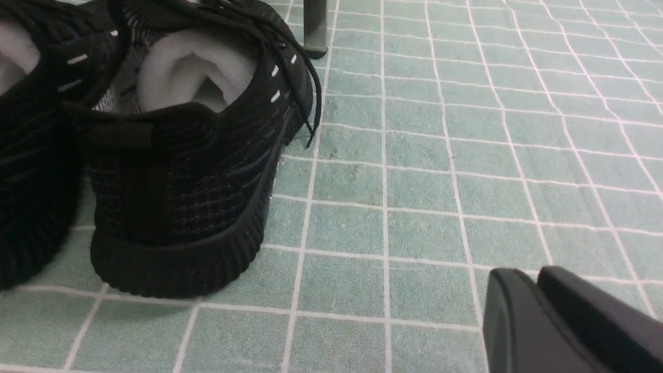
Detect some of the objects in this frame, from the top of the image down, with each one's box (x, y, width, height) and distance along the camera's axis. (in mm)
- black shoe: [67, 0, 254, 297], 207 mm
- black shoe: [0, 0, 116, 290], 244 mm
- white sock: [0, 18, 40, 77], 242 mm
- white sock: [137, 30, 120, 82], 269 mm

